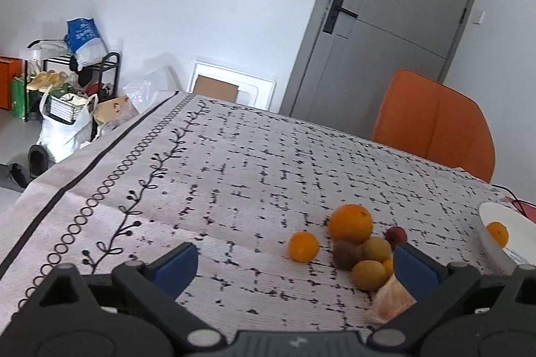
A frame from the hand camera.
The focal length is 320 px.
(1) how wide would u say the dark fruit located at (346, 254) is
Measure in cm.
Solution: 2.4 cm
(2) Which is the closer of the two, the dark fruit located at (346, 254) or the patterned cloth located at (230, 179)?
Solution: the dark fruit
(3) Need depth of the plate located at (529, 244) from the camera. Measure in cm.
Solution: 39.4 cm
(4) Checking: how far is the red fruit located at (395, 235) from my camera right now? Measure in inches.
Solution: 11.8 in
